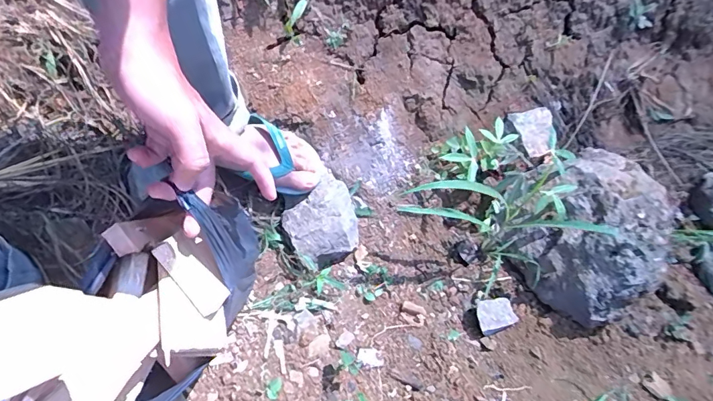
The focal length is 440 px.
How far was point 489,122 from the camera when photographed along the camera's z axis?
33.83 inches

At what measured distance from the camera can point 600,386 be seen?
0.642 meters

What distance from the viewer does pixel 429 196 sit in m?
0.815

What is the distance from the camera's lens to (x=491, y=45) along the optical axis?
0.851 m

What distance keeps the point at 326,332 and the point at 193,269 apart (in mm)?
286

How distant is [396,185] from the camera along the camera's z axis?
79.7 centimetres

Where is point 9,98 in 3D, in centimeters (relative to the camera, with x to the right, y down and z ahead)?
(-50.9, -15.0, 64.6)

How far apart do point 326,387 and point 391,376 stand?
100 millimetres

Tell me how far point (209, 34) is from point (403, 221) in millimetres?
445

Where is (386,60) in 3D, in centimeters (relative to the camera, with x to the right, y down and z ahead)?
(5.6, -26.3, 82.6)

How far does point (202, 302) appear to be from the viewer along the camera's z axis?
1.387 ft

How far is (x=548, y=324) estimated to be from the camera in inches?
26.27

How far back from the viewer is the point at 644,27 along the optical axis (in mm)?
864

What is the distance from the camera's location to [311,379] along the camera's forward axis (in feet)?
1.963

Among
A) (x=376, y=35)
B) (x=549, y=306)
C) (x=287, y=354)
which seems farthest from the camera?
(x=376, y=35)

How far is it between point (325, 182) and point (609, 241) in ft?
1.364

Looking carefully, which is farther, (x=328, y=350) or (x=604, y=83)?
(x=604, y=83)

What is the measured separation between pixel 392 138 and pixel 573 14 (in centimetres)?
42.9

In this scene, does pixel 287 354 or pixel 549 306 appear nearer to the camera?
pixel 287 354

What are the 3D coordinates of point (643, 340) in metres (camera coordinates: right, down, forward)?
(0.443, 0.216, 0.680)

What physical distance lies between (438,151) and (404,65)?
17.4cm

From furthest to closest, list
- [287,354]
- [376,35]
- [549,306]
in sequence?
[376,35], [549,306], [287,354]

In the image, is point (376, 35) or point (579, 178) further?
point (376, 35)
